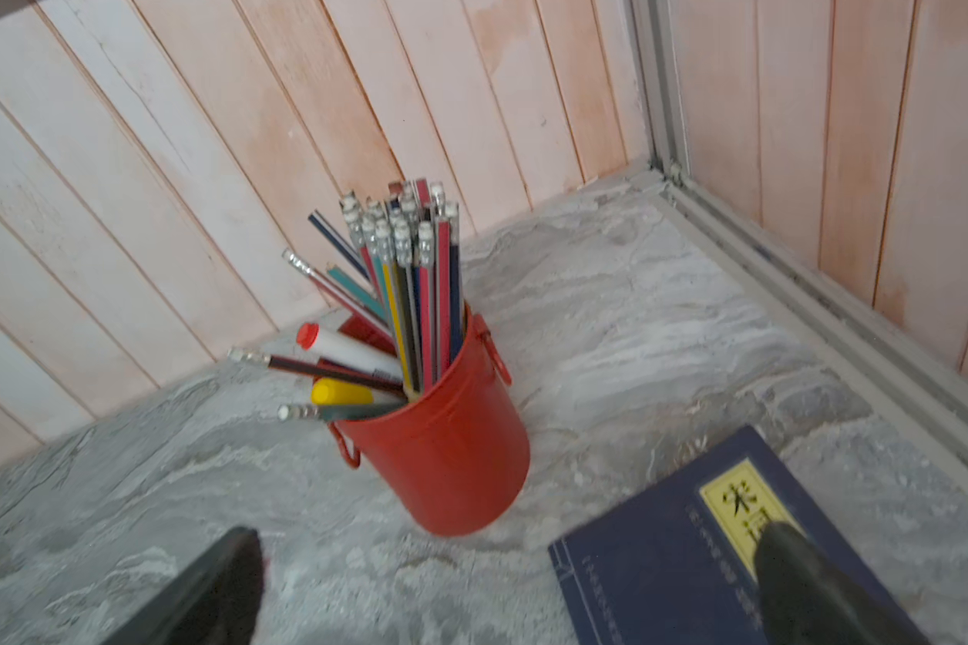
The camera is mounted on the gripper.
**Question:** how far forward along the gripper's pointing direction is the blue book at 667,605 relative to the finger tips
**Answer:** roughly 9.2 centimeters

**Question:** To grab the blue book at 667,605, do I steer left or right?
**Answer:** right

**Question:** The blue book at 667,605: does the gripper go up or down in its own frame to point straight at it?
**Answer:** down

